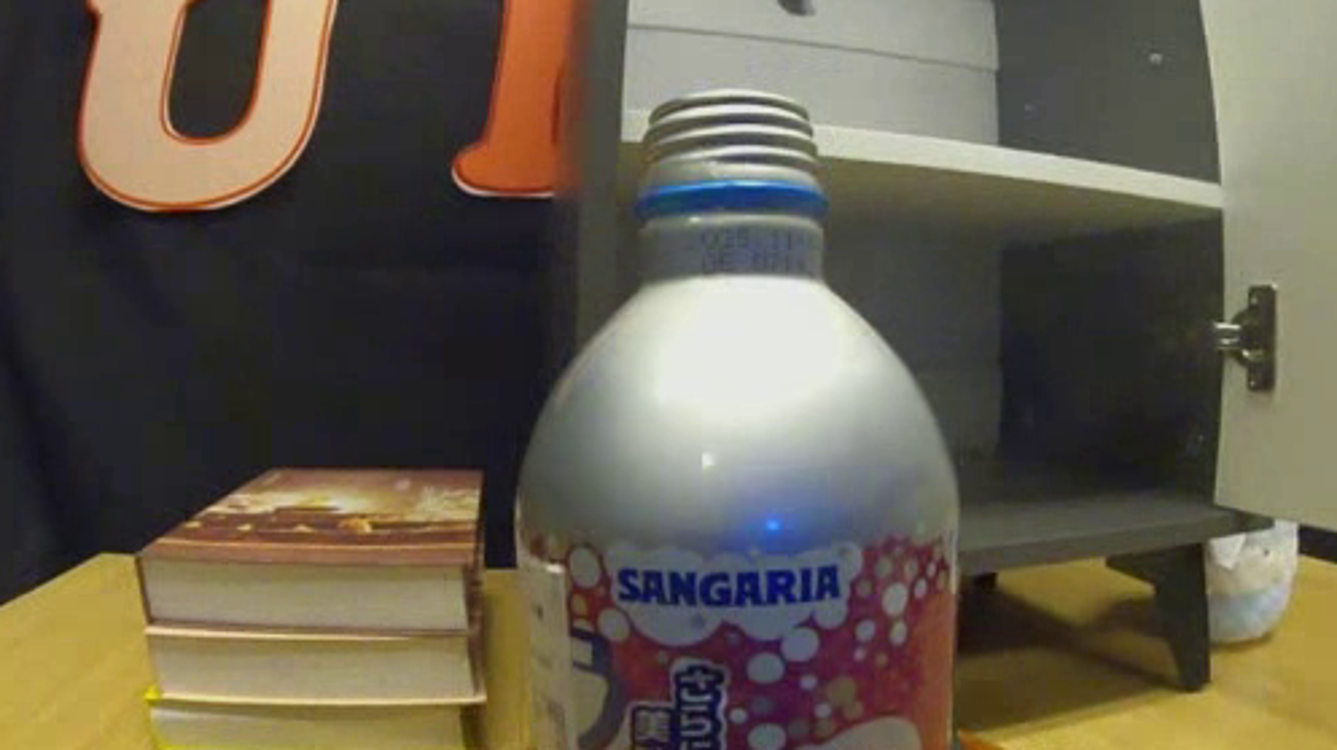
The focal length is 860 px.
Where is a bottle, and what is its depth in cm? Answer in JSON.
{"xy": [738, 487], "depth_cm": 9.5}
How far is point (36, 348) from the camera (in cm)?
66.1
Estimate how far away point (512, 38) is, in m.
0.732
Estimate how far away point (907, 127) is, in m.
0.667
